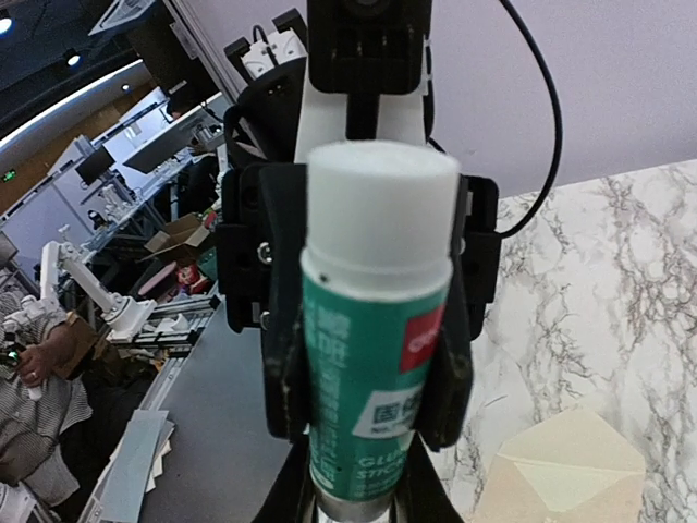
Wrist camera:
- In a mirrored copy of the camera image, which side of the envelope would the white cap at (x=381, y=196) appear on: right or left?
- Right
- Discarding the one that sits higher in the picture, which of the envelope or the white cap at (x=381, y=196) is kept?
- The envelope
- If a printed copy of the photo were rotated by 180 degrees twice, where would the envelope be, right or left?
- Right
- Suppose the image is a map with north at the top. Is the white cap at (x=381, y=196) north of the envelope?
- Yes
